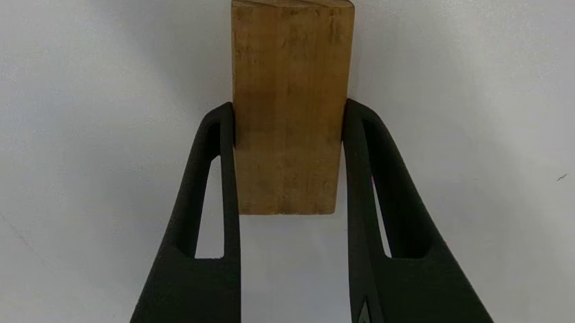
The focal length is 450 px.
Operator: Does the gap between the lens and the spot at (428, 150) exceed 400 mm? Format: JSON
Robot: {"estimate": false}
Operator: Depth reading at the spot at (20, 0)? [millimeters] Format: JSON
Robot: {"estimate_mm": 149}
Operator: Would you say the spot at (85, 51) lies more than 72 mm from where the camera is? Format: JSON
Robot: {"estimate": true}
